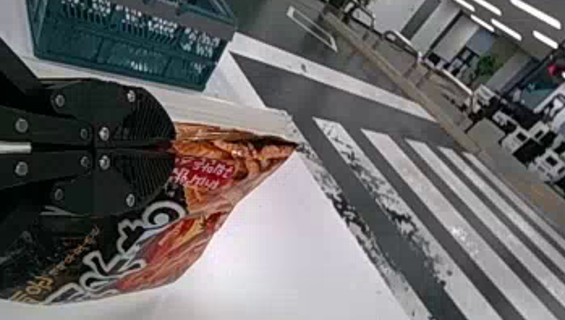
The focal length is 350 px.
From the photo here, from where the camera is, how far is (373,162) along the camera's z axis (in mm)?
3112

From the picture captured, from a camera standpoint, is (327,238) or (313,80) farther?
(313,80)

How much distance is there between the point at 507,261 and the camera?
3.131 m

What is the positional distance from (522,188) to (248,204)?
687.0 centimetres

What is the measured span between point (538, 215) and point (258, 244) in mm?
6134

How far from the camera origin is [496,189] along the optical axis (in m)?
4.918

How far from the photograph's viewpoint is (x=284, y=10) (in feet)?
20.824

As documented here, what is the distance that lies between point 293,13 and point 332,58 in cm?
169.5

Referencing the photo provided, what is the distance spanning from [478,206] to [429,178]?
2.489 feet

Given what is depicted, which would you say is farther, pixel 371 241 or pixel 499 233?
pixel 499 233

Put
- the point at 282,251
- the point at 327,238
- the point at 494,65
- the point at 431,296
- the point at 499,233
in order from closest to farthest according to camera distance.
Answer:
the point at 282,251
the point at 327,238
the point at 431,296
the point at 499,233
the point at 494,65

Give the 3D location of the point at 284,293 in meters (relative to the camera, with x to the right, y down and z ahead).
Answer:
(0.002, 0.169, 0.453)

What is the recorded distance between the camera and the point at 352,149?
10.025 feet

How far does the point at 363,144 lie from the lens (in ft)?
10.834

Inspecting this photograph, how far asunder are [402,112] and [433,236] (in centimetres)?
299.9

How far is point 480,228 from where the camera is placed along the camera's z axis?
3343mm

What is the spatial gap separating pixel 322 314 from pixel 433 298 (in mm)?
1887

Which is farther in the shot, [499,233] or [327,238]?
[499,233]

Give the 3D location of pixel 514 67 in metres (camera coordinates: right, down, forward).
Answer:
(7.804, -3.144, 11.615)

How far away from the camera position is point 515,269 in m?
3.076

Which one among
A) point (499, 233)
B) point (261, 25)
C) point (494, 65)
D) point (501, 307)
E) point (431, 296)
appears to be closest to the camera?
point (431, 296)

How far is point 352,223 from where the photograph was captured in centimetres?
217.3

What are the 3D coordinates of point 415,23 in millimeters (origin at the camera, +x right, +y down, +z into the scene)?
(4652, -4806, 12076)
